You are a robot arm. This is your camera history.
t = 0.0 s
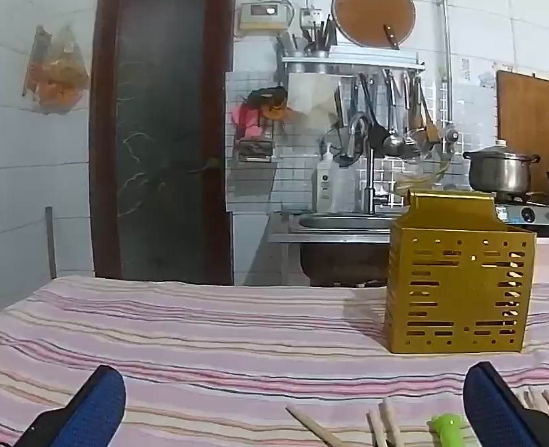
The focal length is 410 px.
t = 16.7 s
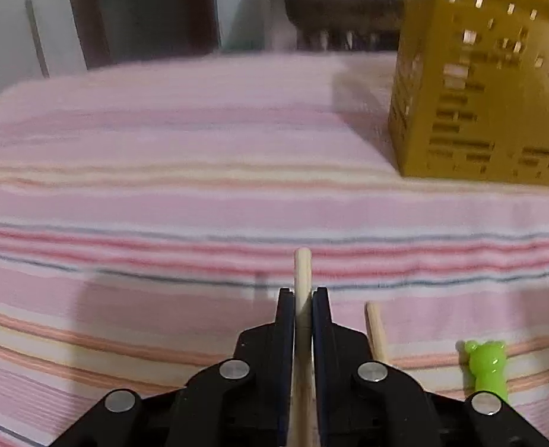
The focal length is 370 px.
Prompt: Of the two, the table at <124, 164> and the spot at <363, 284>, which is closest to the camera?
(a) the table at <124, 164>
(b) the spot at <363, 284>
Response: b

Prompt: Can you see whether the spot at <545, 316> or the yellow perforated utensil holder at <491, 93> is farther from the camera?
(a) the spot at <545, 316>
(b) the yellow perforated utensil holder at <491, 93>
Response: b

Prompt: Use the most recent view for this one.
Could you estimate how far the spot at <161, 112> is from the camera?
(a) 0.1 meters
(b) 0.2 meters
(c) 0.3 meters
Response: c

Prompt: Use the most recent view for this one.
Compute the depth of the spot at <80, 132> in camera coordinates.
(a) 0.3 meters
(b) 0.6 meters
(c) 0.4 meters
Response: a

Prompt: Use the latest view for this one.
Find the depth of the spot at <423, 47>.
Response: 0.2 meters

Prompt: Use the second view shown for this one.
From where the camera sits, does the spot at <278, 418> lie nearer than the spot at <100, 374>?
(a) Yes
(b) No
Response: a

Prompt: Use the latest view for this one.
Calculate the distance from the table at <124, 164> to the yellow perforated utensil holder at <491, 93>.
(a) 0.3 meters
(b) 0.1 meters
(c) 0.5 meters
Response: a

